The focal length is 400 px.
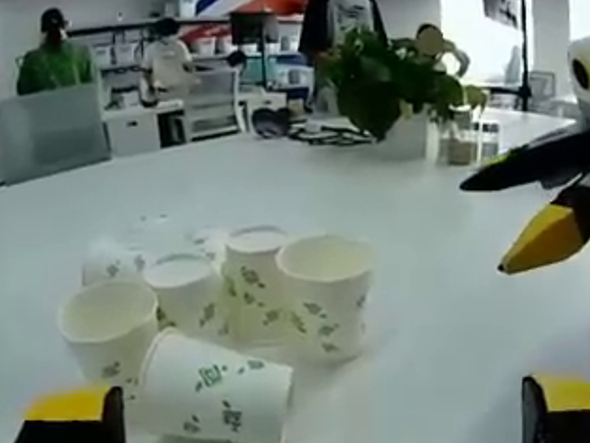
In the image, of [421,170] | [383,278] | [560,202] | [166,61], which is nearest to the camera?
[560,202]

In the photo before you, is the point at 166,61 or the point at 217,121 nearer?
the point at 217,121

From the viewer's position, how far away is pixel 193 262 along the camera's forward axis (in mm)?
285

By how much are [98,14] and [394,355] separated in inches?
221.88

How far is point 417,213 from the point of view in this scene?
546 millimetres

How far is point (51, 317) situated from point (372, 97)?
0.76 m

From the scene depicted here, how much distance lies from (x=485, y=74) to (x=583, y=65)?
5760 mm

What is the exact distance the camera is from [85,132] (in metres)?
1.42

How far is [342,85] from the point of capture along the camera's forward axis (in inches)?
35.66

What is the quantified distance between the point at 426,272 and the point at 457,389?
0.17 metres

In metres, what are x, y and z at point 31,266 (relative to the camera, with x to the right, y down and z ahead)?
(-0.358, 0.065, 0.451)

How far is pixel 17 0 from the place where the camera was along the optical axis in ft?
11.59

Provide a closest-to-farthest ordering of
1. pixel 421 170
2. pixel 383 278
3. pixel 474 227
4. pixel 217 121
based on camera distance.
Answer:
pixel 383 278 → pixel 474 227 → pixel 421 170 → pixel 217 121

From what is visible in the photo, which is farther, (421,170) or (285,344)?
(421,170)

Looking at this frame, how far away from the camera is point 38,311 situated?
0.36 metres

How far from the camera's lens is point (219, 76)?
3013 millimetres

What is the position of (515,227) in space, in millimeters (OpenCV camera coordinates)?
(294, 11, 475)

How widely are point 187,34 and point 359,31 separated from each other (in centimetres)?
507.7

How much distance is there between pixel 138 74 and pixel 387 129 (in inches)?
194.47

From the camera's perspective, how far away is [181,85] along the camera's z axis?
402.5 cm

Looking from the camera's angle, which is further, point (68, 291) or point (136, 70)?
point (136, 70)

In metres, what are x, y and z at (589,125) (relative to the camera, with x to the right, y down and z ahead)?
(0.236, -0.075, 0.250)

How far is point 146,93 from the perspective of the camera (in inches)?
155.39
